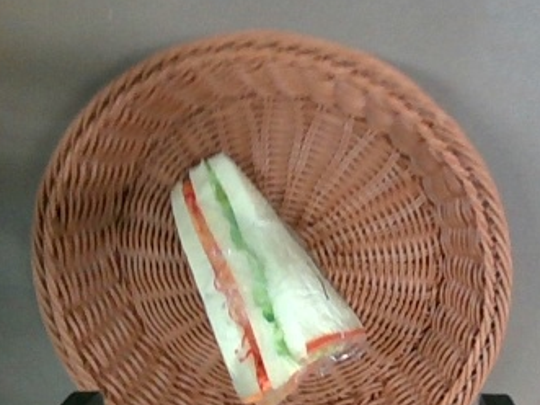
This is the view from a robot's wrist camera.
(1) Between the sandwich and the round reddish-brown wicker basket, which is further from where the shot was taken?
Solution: round reddish-brown wicker basket
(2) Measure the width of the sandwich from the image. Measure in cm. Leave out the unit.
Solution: 6.6
